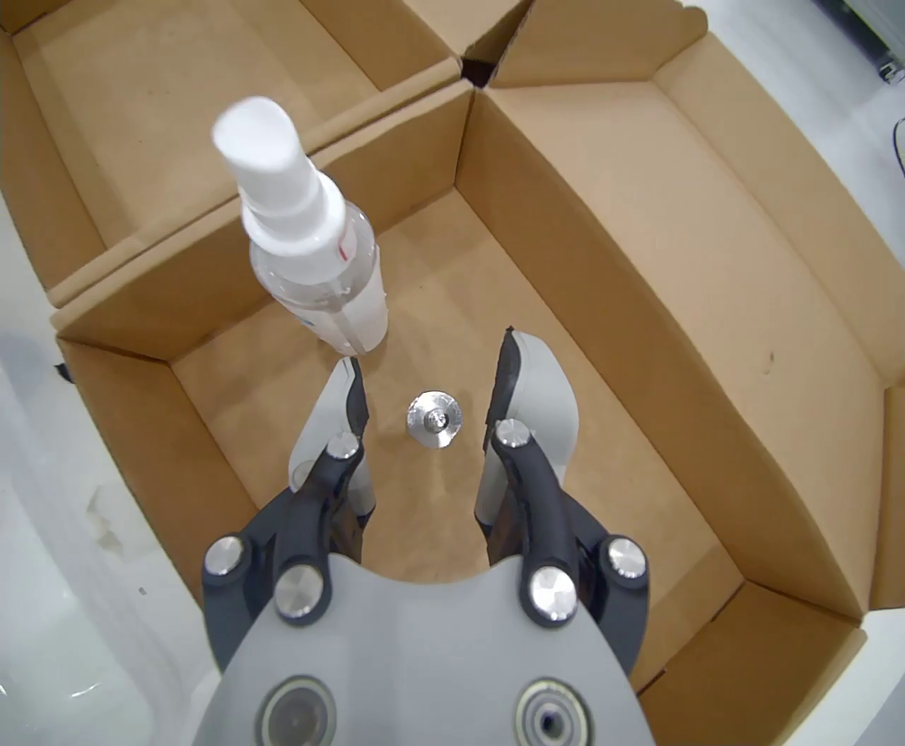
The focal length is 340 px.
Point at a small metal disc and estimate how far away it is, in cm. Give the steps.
Position in the image: (435, 415)
Edges: (417, 440), (450, 396)
Apparent size = √((450 − 417)² + (440 − 396)²) = 55 px
True size ≈ 3.2 cm
Depth = focal length × true size ÷ apparent size = 340 × 3.2 ÷ 55 = 19.8 cm
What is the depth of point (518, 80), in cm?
16.6
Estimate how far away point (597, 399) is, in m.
0.207
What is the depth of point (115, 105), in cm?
21.2
